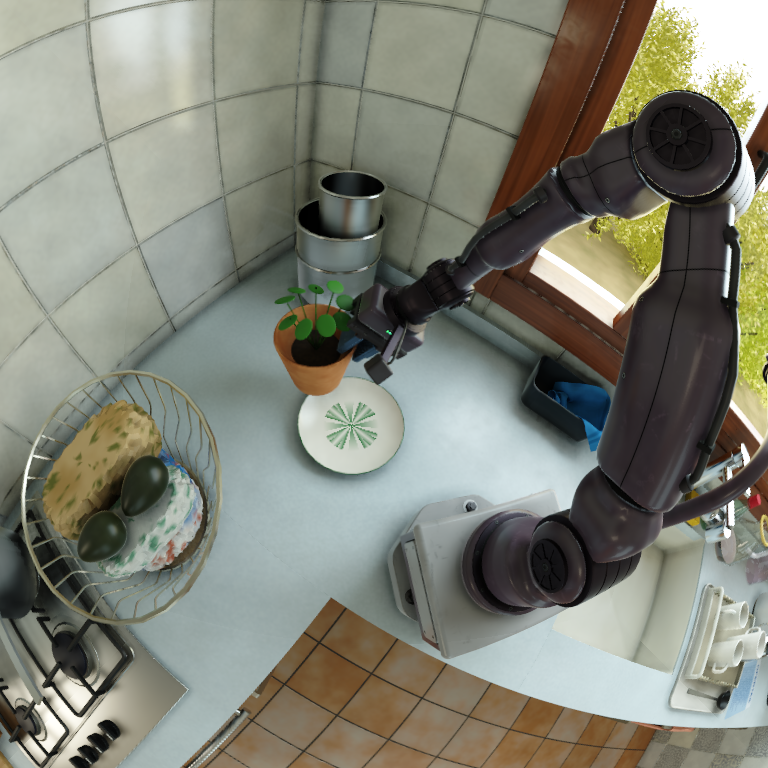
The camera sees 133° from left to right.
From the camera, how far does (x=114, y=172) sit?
1.026 ft

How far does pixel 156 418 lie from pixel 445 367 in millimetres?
602

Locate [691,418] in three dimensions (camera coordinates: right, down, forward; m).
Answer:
(0.165, 0.019, 0.123)

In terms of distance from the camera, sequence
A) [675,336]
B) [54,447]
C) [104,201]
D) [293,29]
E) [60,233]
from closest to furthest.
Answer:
1. [675,336]
2. [60,233]
3. [104,201]
4. [293,29]
5. [54,447]

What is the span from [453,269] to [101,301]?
583 mm

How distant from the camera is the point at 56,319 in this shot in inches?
13.83

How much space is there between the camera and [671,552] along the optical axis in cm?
65.5

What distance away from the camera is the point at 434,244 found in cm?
68.0

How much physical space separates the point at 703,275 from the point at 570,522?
19.2 centimetres

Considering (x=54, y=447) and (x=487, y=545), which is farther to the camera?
(x=54, y=447)

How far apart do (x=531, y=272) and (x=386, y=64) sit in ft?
1.651

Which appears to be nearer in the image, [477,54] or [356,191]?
[477,54]

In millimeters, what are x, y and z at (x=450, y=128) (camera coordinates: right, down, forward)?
(121, -464, 470)

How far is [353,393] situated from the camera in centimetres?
61.8

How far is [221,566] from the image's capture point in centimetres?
42.8

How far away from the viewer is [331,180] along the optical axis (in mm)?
564

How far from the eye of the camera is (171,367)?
59.4 cm

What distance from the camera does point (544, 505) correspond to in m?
0.385

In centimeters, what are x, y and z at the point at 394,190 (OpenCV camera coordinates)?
(2.3, -41.7, 63.2)

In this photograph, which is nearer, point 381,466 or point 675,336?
point 675,336

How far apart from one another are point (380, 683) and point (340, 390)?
1281mm

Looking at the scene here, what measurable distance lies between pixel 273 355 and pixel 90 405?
16.78 inches

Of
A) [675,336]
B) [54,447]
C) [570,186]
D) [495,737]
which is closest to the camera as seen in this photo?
[675,336]
